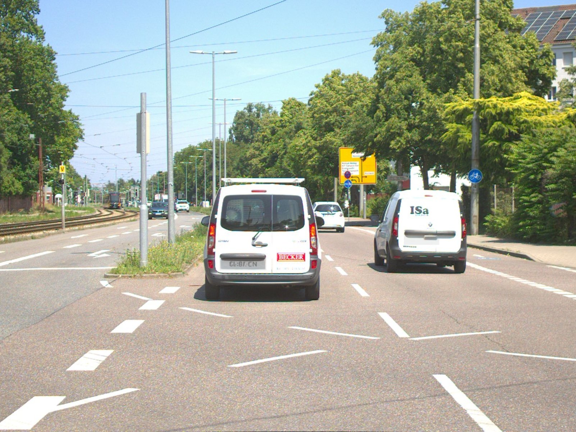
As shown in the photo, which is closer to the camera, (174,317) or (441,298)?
(174,317)

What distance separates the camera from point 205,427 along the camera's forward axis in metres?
8.30

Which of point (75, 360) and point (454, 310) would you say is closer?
point (75, 360)

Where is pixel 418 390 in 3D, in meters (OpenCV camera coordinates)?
(1.04, 1.38, 9.86)

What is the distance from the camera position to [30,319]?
15.5 metres

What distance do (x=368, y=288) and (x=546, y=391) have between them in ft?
37.8

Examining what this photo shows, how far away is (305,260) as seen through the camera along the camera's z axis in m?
17.8

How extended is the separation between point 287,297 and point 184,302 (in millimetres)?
1836

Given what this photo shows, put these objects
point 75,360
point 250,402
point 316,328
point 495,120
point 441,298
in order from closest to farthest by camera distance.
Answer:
point 250,402 < point 75,360 < point 316,328 < point 441,298 < point 495,120

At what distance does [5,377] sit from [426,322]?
21.1 feet

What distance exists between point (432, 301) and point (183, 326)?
5.21 metres

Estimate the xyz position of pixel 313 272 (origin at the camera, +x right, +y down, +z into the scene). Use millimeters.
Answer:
(365, 810, 17791)

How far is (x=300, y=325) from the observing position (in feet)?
49.1

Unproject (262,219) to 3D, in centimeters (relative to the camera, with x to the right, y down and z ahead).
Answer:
(-41, 6, 1969)

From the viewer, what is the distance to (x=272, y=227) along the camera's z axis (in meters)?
17.7

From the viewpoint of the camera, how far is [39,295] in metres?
19.4

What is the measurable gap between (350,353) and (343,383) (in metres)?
1.99

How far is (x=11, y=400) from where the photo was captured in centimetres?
932

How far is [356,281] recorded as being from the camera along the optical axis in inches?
903

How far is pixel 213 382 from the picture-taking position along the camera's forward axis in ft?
33.6

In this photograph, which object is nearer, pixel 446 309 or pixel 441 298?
pixel 446 309

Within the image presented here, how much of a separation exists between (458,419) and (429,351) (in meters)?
3.84

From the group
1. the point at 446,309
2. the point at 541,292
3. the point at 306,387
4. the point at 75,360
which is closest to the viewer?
the point at 306,387
